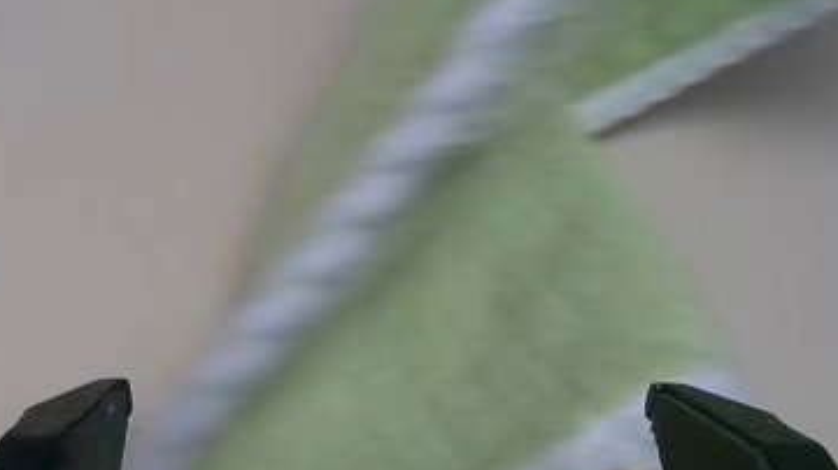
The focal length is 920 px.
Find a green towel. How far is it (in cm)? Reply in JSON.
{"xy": [373, 424], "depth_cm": 19.4}
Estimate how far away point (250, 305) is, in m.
0.213
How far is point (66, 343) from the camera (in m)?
0.201
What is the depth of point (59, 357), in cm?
19.9
